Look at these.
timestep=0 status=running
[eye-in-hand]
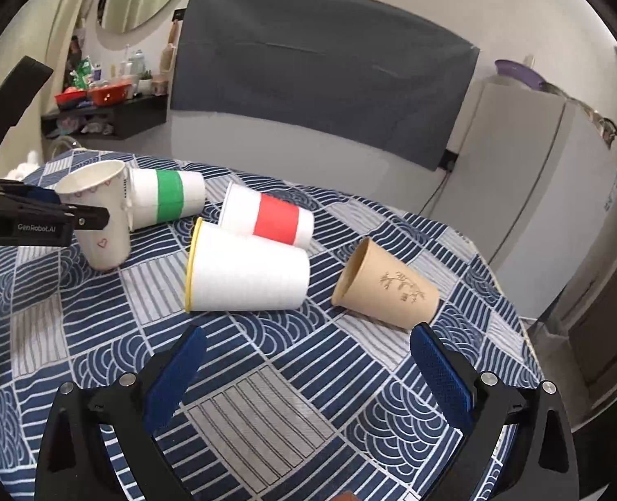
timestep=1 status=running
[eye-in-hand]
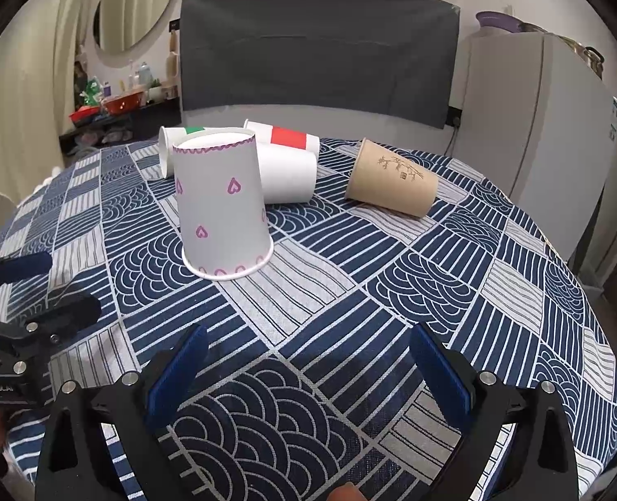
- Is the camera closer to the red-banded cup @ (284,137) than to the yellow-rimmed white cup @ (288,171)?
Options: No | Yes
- No
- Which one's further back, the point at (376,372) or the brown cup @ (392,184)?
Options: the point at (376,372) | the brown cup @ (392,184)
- the brown cup @ (392,184)
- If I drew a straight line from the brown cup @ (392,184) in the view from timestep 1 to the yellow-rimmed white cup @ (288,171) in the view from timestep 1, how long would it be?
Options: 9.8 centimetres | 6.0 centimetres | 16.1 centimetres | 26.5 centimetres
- 9.8 centimetres
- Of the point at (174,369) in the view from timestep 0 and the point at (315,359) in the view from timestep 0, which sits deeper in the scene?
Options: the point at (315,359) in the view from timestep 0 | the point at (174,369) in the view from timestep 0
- the point at (315,359) in the view from timestep 0
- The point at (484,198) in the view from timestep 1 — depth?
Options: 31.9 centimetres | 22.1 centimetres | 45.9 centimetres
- 31.9 centimetres
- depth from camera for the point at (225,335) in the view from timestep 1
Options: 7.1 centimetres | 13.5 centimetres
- 13.5 centimetres
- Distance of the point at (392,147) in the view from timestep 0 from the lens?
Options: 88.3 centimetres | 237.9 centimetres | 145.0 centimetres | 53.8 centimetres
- 88.3 centimetres
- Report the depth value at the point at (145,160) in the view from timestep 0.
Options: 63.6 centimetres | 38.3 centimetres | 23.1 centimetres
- 38.3 centimetres
